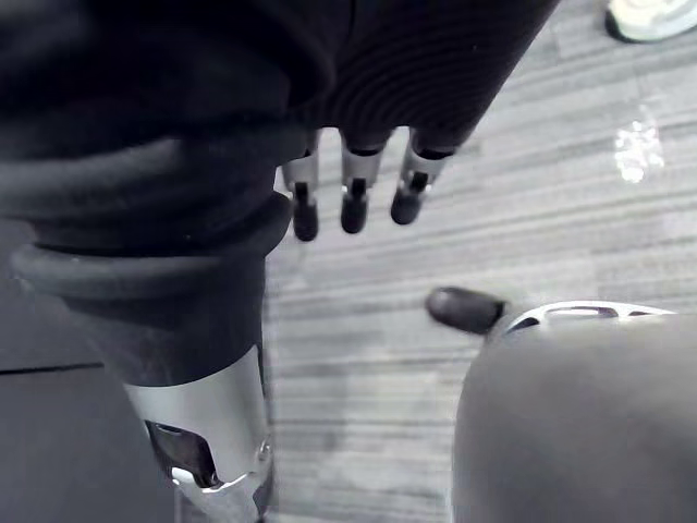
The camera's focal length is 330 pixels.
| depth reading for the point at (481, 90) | 80 mm |
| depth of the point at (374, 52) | 61 mm |
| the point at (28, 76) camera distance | 35 mm |
